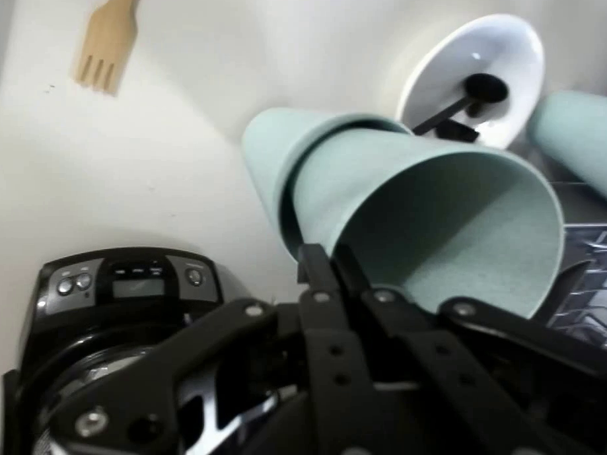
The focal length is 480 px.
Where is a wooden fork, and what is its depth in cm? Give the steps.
Position in the image: (109, 39)
Endpoints: (87, 24), (135, 40)
Span in the image = sqrt((135 - 87)^2 + (40 - 24)^2) = 51 px
Actual span: about 3.0 cm
Depth = focal length * actual span / span in the image = 480 * 3.0 / 51 = 28.2 cm
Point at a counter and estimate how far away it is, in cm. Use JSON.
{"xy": [76, 191], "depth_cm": 34.7}
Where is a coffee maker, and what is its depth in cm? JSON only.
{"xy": [129, 270], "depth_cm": 35.1}
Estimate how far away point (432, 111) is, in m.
0.39
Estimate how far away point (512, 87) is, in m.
0.39
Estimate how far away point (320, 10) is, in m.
0.33
